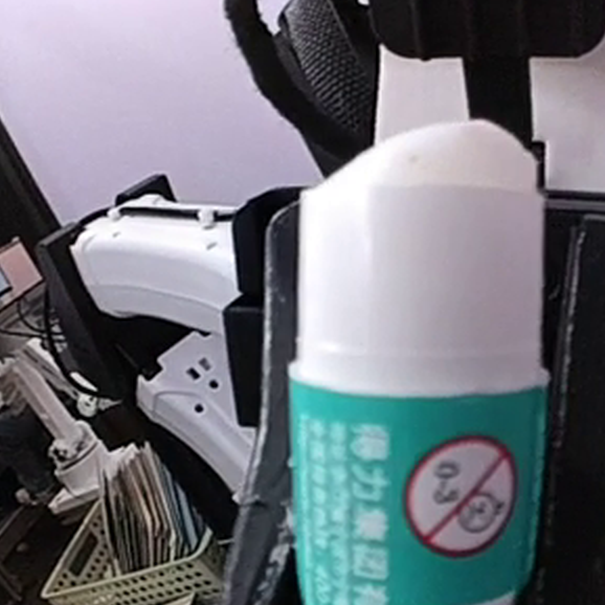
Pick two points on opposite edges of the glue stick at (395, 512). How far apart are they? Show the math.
Actual span: about 2.1 cm
Edge pixels: (296, 512), (536, 512)
Span in the image = 536 - 296 = 240 px
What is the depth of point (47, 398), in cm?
115.8
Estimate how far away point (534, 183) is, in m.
0.06
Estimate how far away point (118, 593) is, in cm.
78.3
